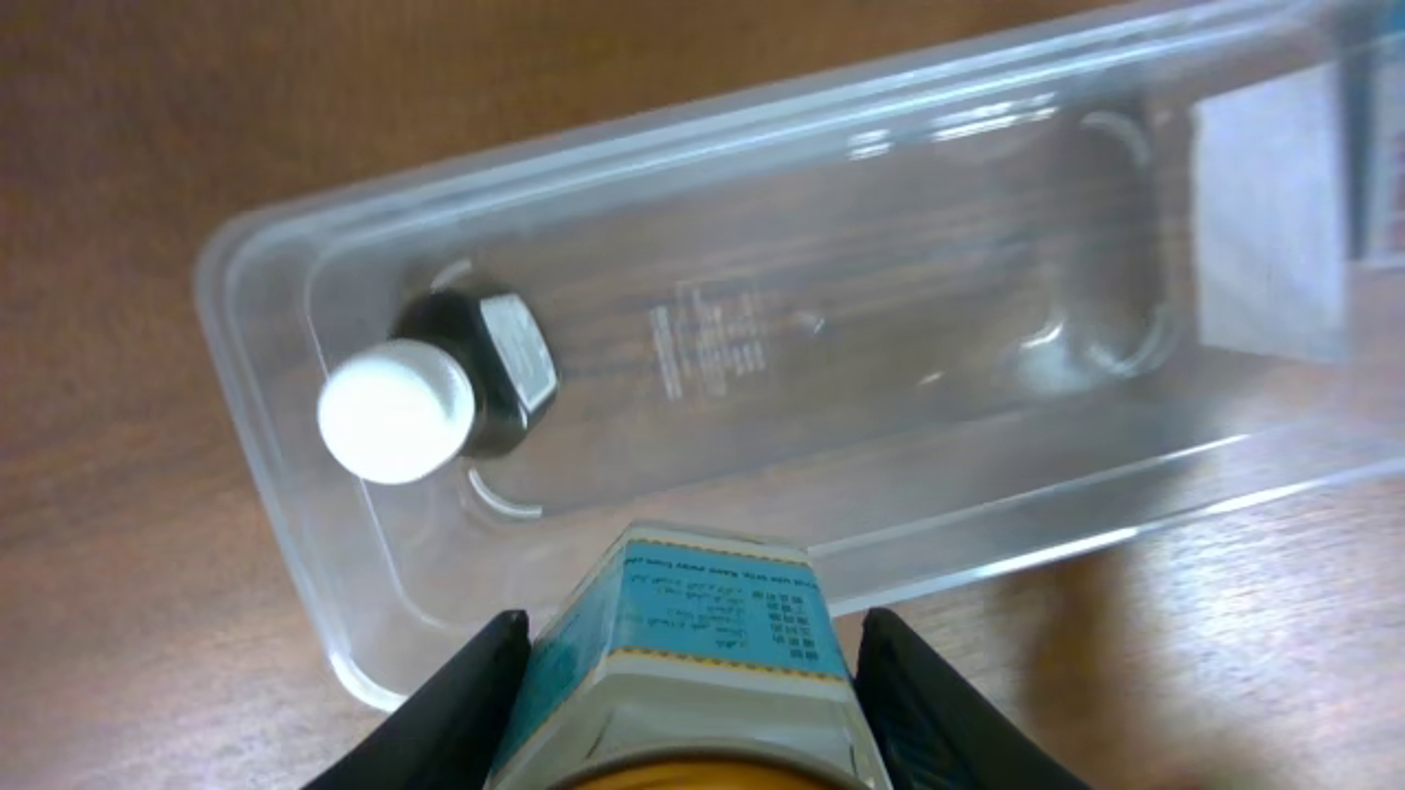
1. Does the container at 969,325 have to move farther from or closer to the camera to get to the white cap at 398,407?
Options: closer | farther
closer
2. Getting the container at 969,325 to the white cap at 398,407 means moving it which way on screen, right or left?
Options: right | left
left
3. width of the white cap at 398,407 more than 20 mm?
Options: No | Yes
Yes
